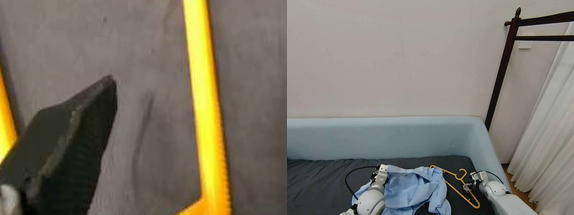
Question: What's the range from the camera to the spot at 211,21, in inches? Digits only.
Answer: 6.7

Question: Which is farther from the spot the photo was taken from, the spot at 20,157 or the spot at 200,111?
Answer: spot at 200,111

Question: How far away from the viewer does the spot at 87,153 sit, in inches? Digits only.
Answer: 4.4

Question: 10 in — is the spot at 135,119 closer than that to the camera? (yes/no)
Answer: yes

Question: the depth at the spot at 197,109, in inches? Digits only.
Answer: 6.1

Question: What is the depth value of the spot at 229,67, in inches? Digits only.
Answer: 6.5

